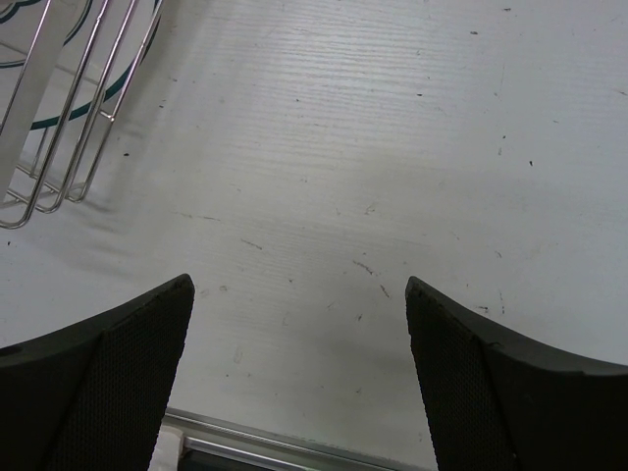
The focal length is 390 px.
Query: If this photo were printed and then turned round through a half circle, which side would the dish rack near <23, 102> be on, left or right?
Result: right
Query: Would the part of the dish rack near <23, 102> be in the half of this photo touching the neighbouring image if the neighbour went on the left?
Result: yes
